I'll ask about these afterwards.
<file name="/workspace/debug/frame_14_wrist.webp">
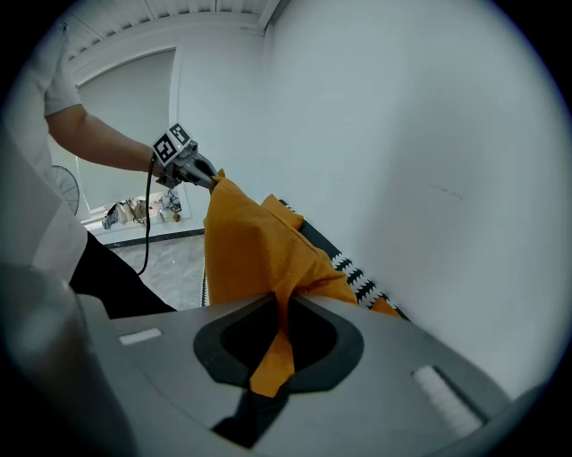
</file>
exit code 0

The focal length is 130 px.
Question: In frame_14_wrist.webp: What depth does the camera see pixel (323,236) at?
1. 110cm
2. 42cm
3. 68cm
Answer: 3. 68cm

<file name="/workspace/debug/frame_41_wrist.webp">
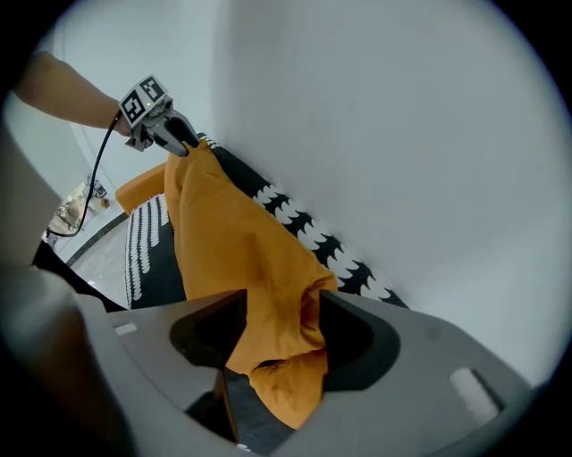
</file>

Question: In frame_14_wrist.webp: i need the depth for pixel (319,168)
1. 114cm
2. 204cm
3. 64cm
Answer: 3. 64cm

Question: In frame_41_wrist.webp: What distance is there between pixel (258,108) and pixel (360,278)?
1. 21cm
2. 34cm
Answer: 2. 34cm

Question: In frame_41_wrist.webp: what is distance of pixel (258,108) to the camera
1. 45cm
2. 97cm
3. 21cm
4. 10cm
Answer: 3. 21cm

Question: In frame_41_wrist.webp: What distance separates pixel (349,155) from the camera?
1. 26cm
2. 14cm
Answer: 2. 14cm

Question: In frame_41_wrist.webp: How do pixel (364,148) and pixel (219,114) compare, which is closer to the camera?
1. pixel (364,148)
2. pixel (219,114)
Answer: 1. pixel (364,148)

